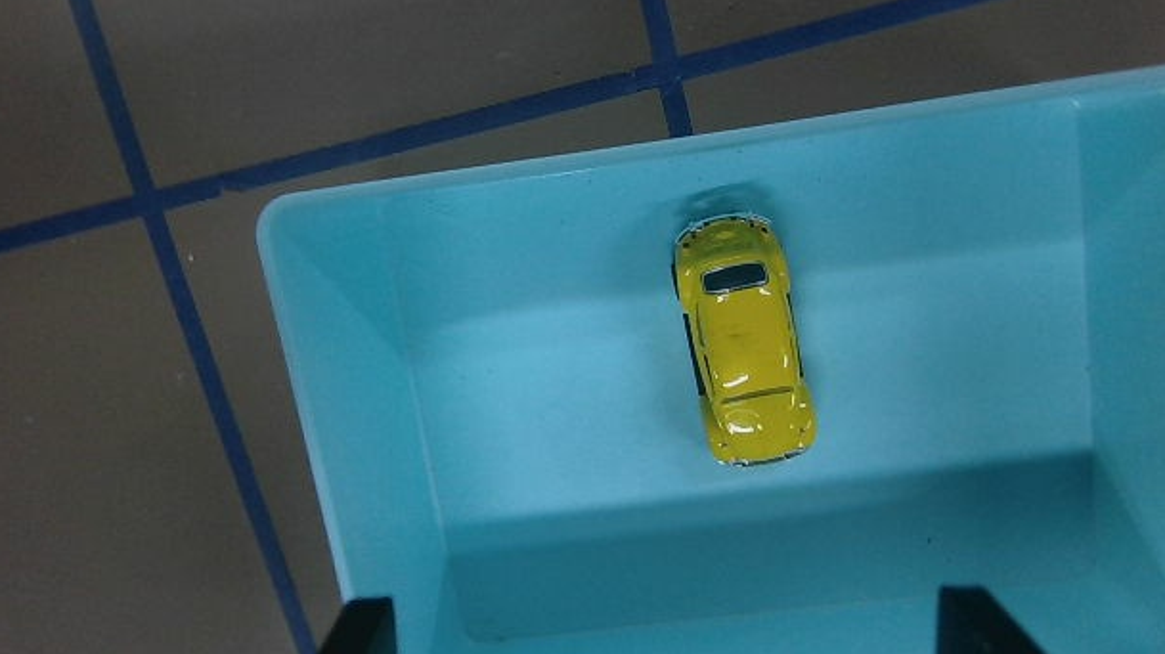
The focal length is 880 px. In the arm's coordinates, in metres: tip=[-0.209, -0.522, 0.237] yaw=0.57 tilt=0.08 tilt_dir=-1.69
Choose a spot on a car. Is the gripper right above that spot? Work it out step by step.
Car: at (729, 262)
Going straight down, the gripper lands at: (650, 339)
Error right in the picture ≈ 0.032 m
Error up in the picture ≈ 0.037 m
Picture right, in the arm's axes = (cos(yaw), sin(yaw)) = (cos(0.57), sin(0.57)) = (0.842, 0.540)
Picture up, in the arm's axes = (-sin(yaw), cos(yaw)) = (-0.540, 0.842)
Move = error right * picture right + error up * picture up = 0.032 * (0.842, 0.540) + 0.037 * (-0.540, 0.842) = (0.007, 0.048) m
New position = tip + move = (-0.209, -0.522) + (0.007, 0.048) = (-0.202, -0.474) m
Distance to move = sqrt(0.007^2 + 0.048^2) = 0.049 m
Lined up (within 0.02 m)? 0.049 >= 0.02, so no
